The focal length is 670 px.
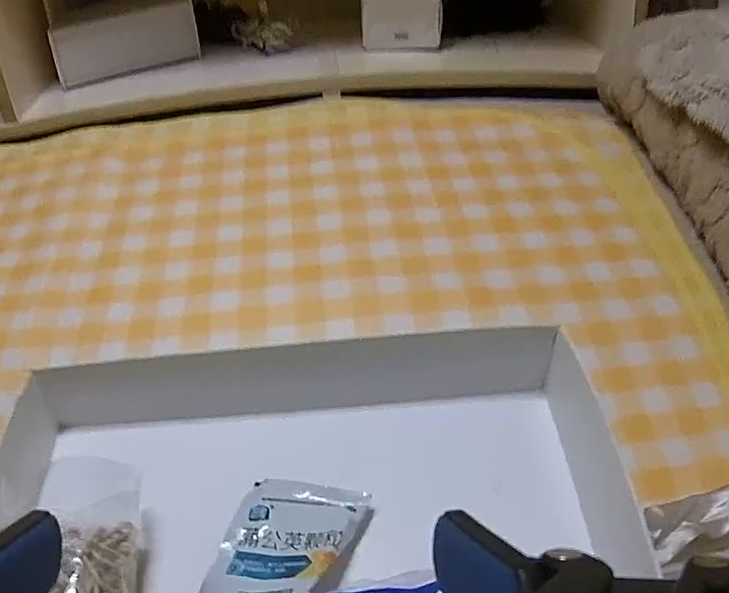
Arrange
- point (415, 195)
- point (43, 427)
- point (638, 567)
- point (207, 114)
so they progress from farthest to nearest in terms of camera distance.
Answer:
point (207, 114), point (415, 195), point (43, 427), point (638, 567)

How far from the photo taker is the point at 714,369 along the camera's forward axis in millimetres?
414

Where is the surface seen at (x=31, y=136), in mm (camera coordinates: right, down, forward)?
(-368, -189, 675)

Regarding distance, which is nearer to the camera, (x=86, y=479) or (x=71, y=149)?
(x=86, y=479)

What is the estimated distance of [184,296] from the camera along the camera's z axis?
474 millimetres

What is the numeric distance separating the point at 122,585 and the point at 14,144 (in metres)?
0.560

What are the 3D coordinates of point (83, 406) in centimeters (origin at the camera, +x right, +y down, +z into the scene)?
(-17.1, 6.7, 37.9)

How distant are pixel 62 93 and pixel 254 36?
0.784 ft

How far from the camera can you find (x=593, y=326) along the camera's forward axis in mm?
442

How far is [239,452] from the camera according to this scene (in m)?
0.371

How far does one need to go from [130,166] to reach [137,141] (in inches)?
1.71

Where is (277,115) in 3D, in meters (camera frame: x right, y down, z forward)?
(-0.084, -0.183, 0.657)

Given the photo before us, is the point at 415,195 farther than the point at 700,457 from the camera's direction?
Yes

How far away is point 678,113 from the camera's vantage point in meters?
0.516

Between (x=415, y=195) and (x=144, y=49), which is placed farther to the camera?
(x=144, y=49)

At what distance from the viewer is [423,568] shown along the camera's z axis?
0.313 meters

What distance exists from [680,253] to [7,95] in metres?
0.686

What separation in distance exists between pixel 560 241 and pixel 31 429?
399 millimetres

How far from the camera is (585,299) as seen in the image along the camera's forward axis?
1.516 feet

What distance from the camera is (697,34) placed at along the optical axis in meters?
0.503

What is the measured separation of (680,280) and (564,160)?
0.168m

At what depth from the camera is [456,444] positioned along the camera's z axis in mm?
372

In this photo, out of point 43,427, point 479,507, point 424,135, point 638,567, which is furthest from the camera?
point 424,135
